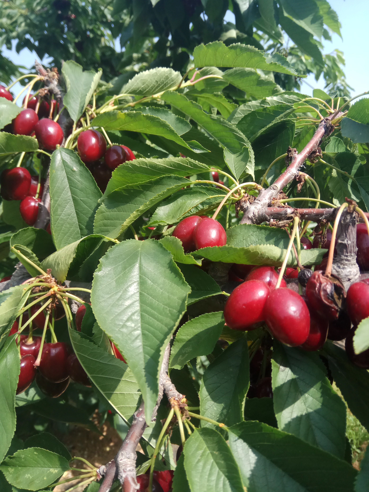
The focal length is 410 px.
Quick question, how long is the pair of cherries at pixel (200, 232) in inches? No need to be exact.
1 inch
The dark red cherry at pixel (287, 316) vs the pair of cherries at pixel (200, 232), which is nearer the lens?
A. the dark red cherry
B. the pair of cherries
A. the dark red cherry
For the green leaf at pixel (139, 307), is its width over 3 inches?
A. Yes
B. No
B. No
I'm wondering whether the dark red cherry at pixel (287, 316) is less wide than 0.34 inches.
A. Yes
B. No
B. No
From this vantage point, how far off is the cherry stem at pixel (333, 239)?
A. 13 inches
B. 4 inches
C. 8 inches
C. 8 inches
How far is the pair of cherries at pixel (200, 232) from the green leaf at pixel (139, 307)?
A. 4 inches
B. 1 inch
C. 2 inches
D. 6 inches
C. 2 inches
